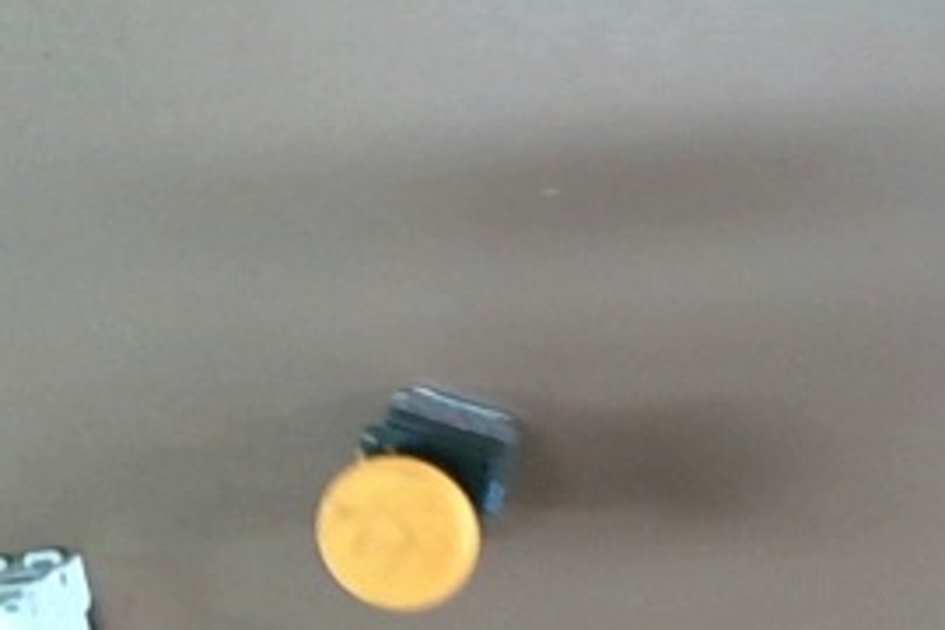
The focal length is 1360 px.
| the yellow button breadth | 4.0 cm |
